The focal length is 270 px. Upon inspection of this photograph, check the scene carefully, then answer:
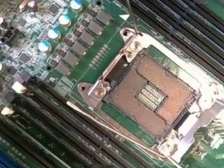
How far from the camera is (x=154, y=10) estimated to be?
221 millimetres

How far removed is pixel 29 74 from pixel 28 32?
0.041 meters

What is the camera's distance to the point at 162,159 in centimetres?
22.3

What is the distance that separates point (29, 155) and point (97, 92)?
0.075 metres

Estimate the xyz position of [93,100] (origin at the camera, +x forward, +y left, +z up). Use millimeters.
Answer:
(221, 15, -14)

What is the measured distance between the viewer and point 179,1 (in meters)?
0.227

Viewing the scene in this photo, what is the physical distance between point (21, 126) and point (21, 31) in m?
0.079

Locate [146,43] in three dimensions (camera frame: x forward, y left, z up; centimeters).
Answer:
(22.4, -2.7, 3.2)

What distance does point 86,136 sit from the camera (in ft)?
0.713

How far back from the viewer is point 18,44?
22.1cm

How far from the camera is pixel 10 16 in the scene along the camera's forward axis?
0.723 ft

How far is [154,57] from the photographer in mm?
225

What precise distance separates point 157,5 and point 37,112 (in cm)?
12.6

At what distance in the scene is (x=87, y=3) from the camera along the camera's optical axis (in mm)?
224

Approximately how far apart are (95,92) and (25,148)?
0.235 feet

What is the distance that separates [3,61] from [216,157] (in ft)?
0.629

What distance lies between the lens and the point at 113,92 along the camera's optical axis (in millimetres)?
221

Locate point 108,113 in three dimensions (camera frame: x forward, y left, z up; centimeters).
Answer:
(22.3, 0.3, -2.4)
